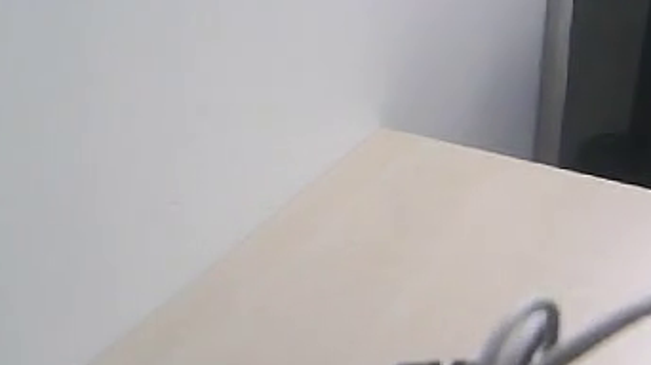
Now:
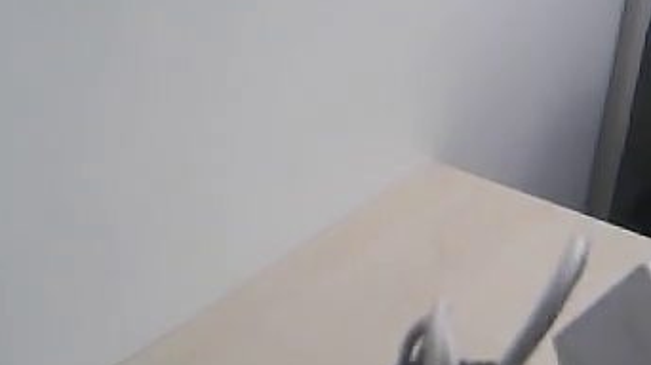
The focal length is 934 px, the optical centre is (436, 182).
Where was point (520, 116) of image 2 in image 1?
[463, 76]
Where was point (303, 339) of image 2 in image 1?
[278, 313]
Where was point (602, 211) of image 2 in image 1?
[551, 159]
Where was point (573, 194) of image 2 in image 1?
[521, 146]
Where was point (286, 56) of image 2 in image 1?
[227, 33]
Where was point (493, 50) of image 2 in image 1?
[430, 11]
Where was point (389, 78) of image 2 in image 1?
[331, 48]
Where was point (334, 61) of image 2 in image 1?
[275, 35]
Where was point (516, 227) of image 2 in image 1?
[473, 182]
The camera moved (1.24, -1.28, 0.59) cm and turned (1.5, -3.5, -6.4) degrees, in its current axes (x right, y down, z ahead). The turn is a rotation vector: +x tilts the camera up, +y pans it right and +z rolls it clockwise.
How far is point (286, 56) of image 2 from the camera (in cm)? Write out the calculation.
In image 1: (227, 33)
Lens distortion: small
Without the rotation = (227, 33) rotated by (-1.5, 3.5, 6.4) degrees = (303, 41)
Parallax in x = 303 - 286 = 17 px
Pixels from centre = 303 - 436 = -133 px
Depth = (focal length * move right - pixels from centre * move ahead) / parallax = (934 * 1.24 - (-133) * 0.59) / 17 = (1158.16 - (-78.47)) / 17 = 1236.63 / 17 = 72.7 cm
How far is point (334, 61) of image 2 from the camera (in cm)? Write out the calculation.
In image 1: (275, 35)
Lens distortion: small
Without the rotation = (275, 35) rotated by (-1.5, 3.5, 6.4) degrees = (349, 47)
Parallax in x = 349 - 334 = 15 px
Pixels from centre = 349 - 436 = -87 px
Depth = (focal length * move right - pixels from centre * move ahead) / parallax = (934 * 1.24 - (-87) * 0.59) / 15 = (1158.16 - (-51.33)) / 15 = 1209.49 / 15 = 80.6 cm
